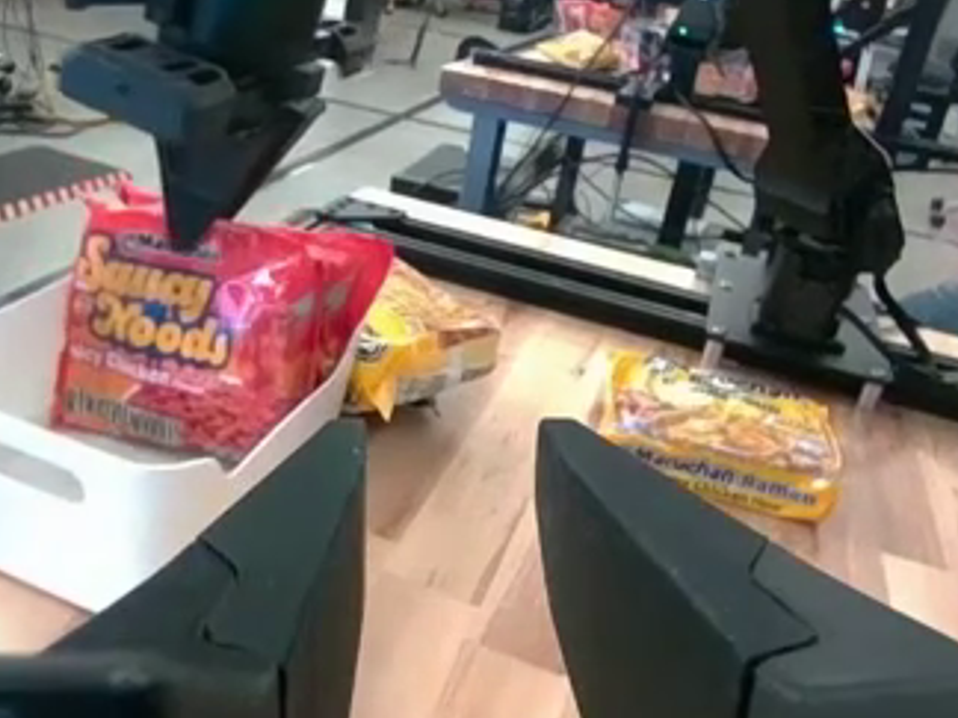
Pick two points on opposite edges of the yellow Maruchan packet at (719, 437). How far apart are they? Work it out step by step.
Real size ≈ 13.2 cm
Edges: (597, 402), (839, 472)
Size in the image = √((839 - 597)² + (472 - 402)²) = 252 px
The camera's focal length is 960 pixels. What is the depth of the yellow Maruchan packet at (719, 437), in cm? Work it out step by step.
Distance from the camera = focal length × real size / size in the image = 960 × 13.2 / 252 = 50.3 cm
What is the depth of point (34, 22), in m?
5.504
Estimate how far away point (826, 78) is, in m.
0.564
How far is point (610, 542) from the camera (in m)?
0.082
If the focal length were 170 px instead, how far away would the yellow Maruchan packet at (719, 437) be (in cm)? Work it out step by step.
Distance from the camera = focal length × real size / size in the image = 170 × 13.2 / 252 = 8.9 cm
